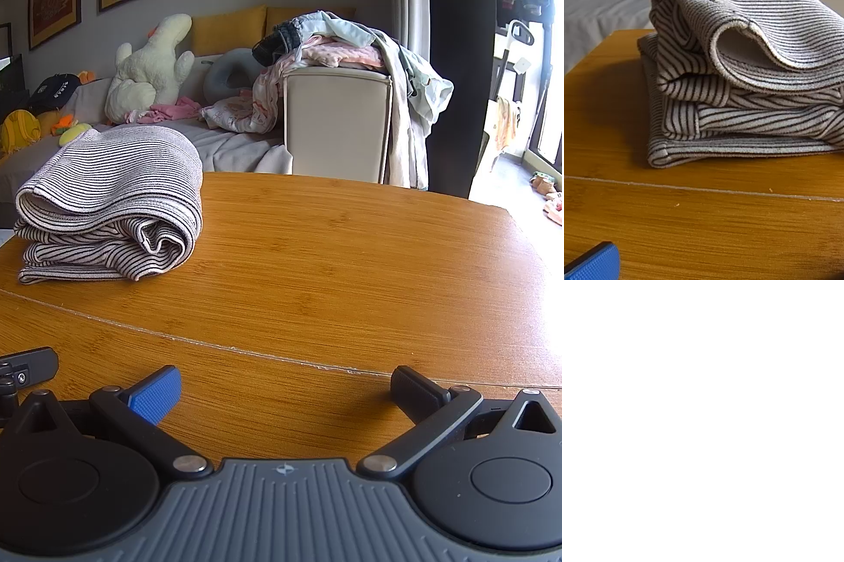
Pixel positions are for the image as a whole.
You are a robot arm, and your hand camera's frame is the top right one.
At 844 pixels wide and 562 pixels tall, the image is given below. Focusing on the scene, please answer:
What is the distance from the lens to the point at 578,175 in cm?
20.3

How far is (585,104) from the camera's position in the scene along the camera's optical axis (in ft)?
0.897

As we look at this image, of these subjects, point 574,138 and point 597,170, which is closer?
point 597,170

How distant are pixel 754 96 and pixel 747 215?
0.064 metres

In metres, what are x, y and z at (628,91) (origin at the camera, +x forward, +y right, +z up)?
(0.286, -0.062, 0.041)

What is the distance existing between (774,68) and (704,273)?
0.363ft

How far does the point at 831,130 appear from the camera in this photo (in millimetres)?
200

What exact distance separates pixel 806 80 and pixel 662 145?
88mm

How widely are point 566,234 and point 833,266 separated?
132mm

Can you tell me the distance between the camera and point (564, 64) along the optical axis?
3.088ft

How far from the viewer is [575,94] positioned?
0.951 ft

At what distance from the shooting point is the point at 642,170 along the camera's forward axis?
0.674 ft

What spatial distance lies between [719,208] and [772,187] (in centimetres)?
3.2

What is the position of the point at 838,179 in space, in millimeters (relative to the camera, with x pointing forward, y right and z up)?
(190, 77, -22)

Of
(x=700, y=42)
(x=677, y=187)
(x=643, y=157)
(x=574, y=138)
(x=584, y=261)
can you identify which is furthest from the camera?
(x=574, y=138)

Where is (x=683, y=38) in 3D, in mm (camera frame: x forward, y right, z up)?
(190, -12, 56)

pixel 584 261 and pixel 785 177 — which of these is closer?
pixel 584 261

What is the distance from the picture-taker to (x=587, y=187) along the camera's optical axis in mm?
195

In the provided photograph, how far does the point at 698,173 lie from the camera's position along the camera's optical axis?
0.201 metres

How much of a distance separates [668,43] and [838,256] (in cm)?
14.2

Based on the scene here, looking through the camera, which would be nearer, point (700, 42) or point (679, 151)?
point (700, 42)

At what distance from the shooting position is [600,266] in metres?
0.119

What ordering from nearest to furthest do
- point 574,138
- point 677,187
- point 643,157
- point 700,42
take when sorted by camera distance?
1. point 700,42
2. point 677,187
3. point 643,157
4. point 574,138
